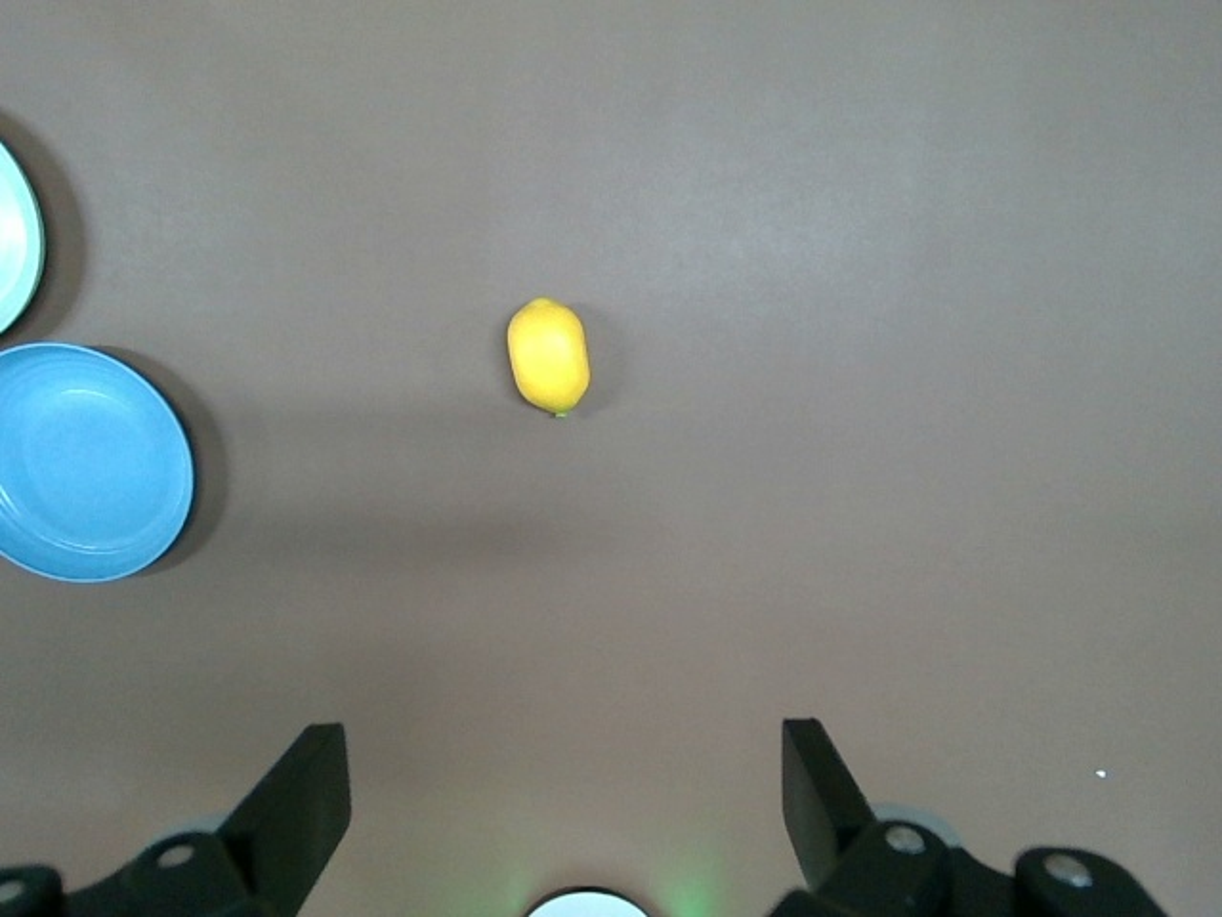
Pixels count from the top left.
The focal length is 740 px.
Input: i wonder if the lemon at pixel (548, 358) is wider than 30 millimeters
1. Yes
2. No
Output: 1.
